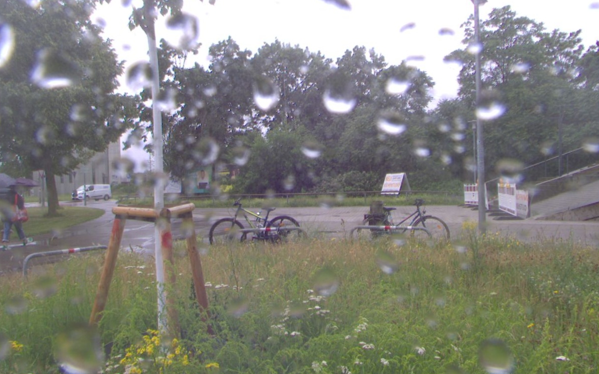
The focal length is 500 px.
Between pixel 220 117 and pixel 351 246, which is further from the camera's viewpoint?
pixel 220 117

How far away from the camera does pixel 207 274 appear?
239 inches

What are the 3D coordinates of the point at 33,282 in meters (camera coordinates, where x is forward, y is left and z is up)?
(6.18, 3.38, -1.17)

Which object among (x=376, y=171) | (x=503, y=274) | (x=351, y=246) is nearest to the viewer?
(x=503, y=274)

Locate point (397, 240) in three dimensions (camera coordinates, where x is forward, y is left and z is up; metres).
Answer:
(8.08, -1.58, -0.84)

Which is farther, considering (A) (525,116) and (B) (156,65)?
(A) (525,116)

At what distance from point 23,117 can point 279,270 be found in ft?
43.5

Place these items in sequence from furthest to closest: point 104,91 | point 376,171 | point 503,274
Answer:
1. point 376,171
2. point 104,91
3. point 503,274

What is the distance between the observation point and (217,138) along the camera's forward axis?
49.3 metres

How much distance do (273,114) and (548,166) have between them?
116 ft

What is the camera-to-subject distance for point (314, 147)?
4630 centimetres

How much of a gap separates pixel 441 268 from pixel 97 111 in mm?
23785

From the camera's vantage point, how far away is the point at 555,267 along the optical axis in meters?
5.39

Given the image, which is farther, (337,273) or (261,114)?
(261,114)

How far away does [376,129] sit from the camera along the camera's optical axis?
138 feet

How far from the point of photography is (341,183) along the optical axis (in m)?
40.8

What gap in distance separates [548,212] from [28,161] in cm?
2695

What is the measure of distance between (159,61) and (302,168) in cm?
3878

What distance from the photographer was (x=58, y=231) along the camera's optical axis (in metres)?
16.6

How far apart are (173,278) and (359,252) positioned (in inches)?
110

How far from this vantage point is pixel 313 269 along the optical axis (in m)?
6.49

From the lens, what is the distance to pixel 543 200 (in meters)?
19.3

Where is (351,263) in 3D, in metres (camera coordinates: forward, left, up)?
(6.86, -0.72, -1.02)
